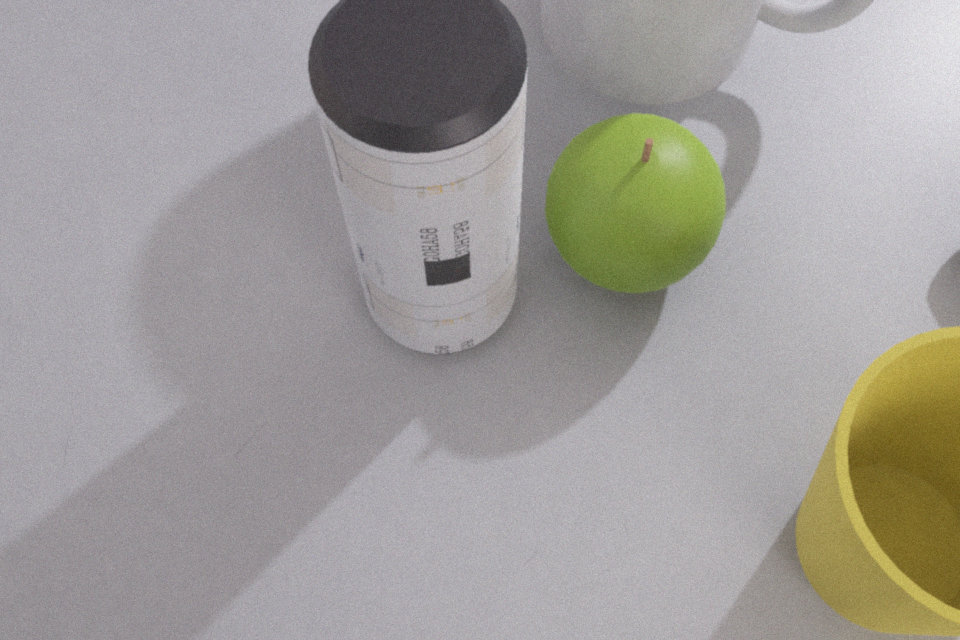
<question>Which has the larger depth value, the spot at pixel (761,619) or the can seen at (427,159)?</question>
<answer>The spot at pixel (761,619)</answer>
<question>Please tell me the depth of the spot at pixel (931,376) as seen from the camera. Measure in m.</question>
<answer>~0.293 meters</answer>
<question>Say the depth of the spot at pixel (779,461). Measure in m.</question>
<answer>~0.347 meters</answer>
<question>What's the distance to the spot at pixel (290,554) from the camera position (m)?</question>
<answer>~0.337 meters</answer>
